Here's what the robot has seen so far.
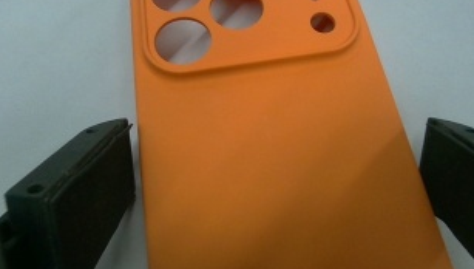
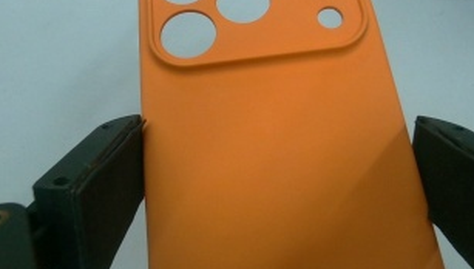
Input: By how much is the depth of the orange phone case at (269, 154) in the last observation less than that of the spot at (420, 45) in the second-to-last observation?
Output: 3.3 centimetres
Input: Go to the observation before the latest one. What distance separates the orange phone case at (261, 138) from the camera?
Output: 8.4 centimetres
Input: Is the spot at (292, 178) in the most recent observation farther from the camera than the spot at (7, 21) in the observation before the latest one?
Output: No
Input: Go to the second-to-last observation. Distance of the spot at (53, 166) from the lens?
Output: 6.5 centimetres
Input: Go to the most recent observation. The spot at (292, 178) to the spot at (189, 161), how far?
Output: 2.5 centimetres
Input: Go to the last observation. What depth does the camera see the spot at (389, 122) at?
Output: 8.3 centimetres
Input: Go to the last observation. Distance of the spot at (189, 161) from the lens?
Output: 8.1 centimetres
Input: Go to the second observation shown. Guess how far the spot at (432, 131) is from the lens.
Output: 7.8 centimetres
